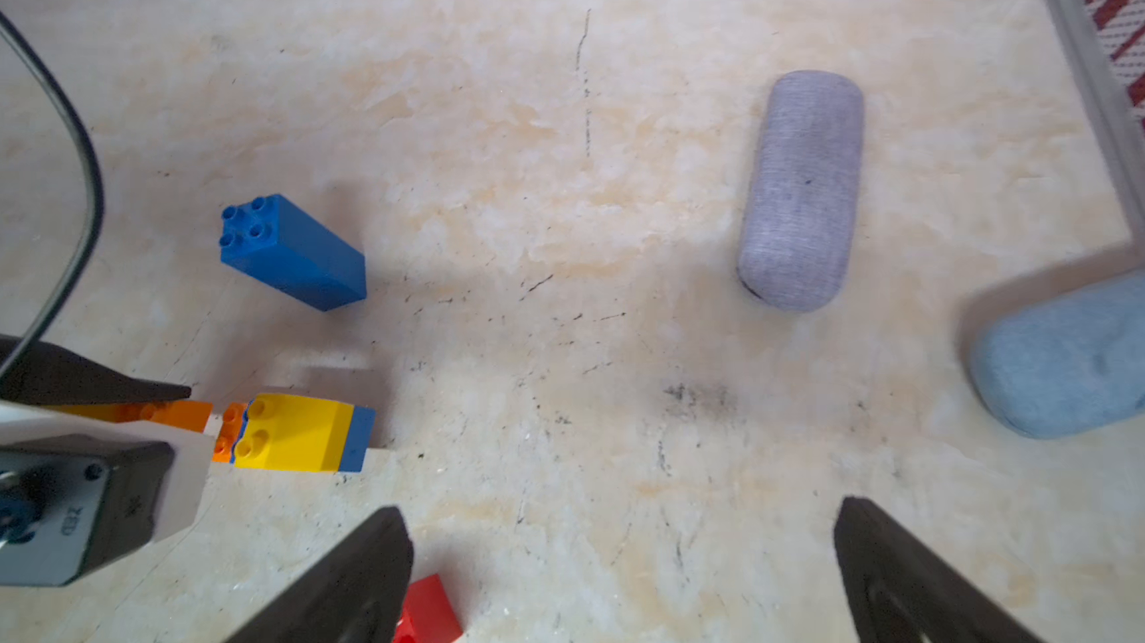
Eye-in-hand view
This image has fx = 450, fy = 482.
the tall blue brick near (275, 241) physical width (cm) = 5
